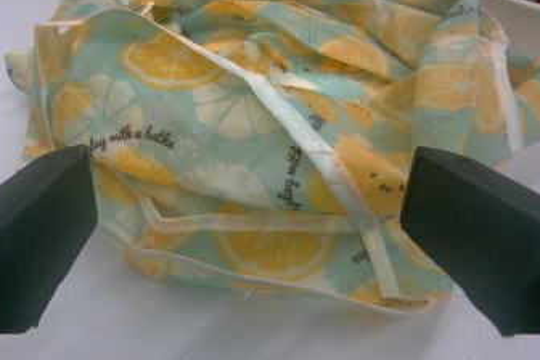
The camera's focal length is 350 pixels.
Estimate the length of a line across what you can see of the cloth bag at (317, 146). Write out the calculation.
Actual size ≈ 23.5 cm
Edges: (26, 146), (523, 146)
Size in pixels = 523 − 26 = 497 px
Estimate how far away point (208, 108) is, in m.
0.139
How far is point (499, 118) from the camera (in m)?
0.150
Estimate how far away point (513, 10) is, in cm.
23.6
